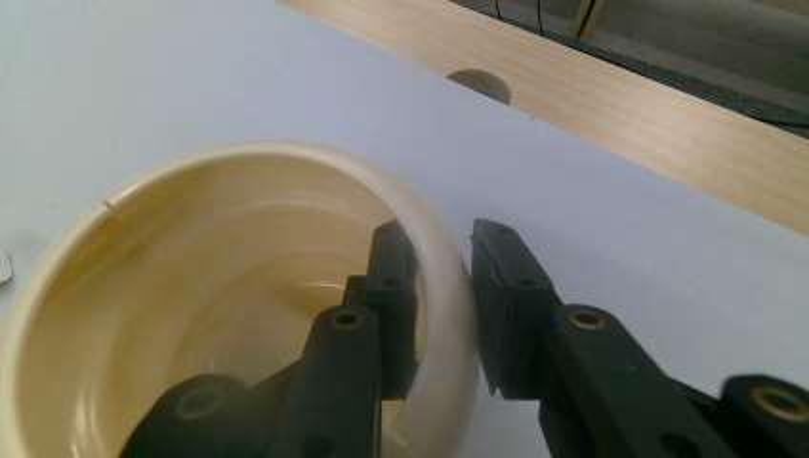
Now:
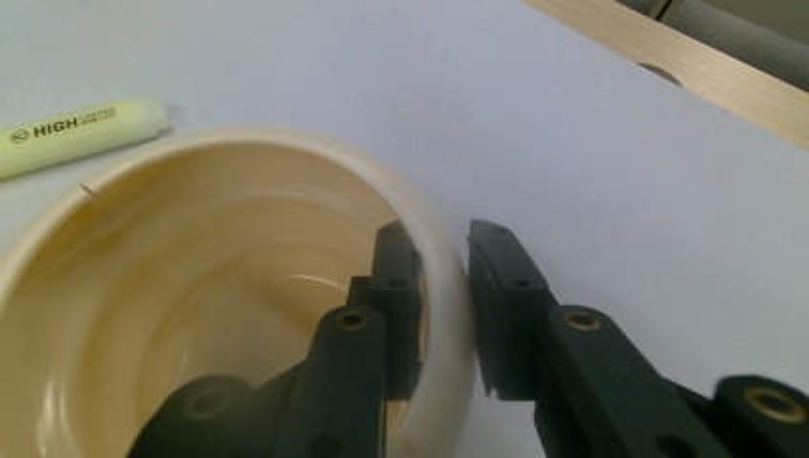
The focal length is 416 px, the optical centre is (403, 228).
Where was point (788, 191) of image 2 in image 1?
[588, 209]
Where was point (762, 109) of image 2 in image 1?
[597, 105]
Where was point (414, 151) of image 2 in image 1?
hidden
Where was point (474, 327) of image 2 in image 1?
on the gripper
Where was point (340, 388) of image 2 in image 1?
on the gripper
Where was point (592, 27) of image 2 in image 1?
[418, 36]
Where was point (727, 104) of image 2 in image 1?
[559, 104]
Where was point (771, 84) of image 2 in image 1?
[612, 75]
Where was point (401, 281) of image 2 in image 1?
on the gripper
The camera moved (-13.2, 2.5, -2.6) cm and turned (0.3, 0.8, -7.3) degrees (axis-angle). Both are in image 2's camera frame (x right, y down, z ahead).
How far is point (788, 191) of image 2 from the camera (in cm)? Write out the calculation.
Match in image 1: (588, 209)
Lens distortion: small
Without the rotation = (588, 209) rotated by (-0.3, -0.8, 7.3) degrees = (582, 234)
Disparity in x = 582 - 788 = -206 px
Pixels from centre = 582 - 403 = 179 px
Depth = (focal length × move right - pixels from centre × move ahead) / disparity = (416 × (-13.2) - 179 × (-2.6)) / (-206) = (-5491.2 - (-465.4)) / (-206) = -5025.8 / (-206) = 24.4 cm
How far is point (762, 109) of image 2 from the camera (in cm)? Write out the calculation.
Match in image 1: (597, 105)
Lens distortion: small
Without the rotation = (597, 105) rotated by (-0.3, -0.8, 7.3) degrees = (603, 133)
Disparity in x = 603 - 762 = -159 px
Pixels from centre = 603 - 403 = 200 px
Depth = (focal length × move right - pixels from centre × move ahead) / disparity = (416 × (-13.2) - 200 × (-2.6)) / (-159) = (-5491.2 - (-520)) / (-159) = -4971.2 / (-159) = 31.3 cm
